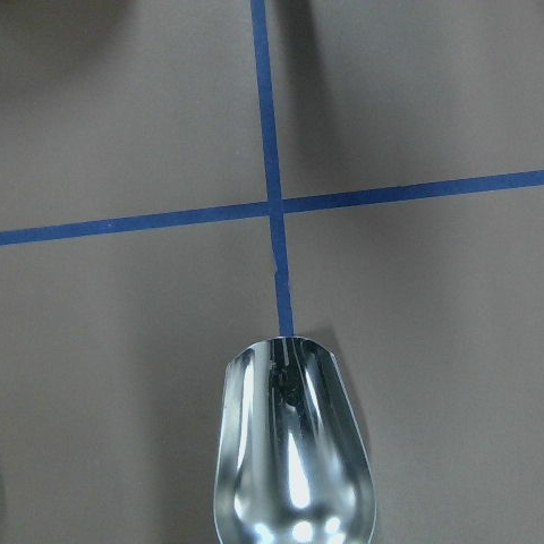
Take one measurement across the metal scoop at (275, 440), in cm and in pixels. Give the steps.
Real size ≈ 9.1 cm
Opposite edges: (219, 440), (362, 440)
Apparent size = 362 - 219 = 143 px
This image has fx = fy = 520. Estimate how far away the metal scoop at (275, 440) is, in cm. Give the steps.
Distance = focal length · real size / apparent size = 520 · 9.1 / 143 = 33.1 cm
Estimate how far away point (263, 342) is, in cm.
35.0
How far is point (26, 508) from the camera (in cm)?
36.6
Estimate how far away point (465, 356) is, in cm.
35.1
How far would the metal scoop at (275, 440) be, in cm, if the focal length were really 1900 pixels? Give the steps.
Distance = focal length · real size / apparent size = 1900 · 9.1 / 143 = 120.9 cm
